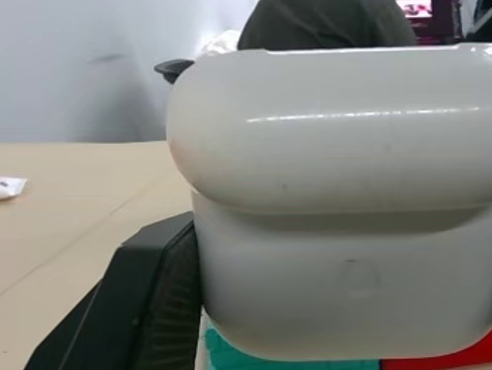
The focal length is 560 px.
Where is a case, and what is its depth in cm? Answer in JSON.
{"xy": [359, 208], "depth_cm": 7.7}
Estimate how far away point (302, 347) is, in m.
0.09
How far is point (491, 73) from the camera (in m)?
0.08
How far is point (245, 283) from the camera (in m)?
0.09
